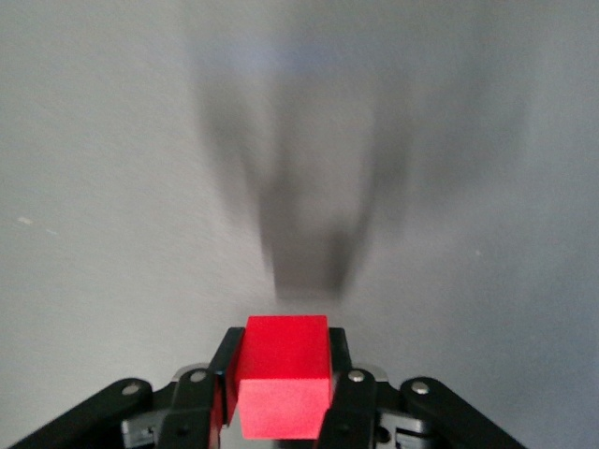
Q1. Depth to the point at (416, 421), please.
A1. around 0.101 m

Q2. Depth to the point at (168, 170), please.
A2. around 0.166 m

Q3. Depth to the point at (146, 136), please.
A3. around 0.159 m

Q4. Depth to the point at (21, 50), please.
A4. around 0.145 m

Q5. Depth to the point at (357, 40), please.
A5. around 0.142 m

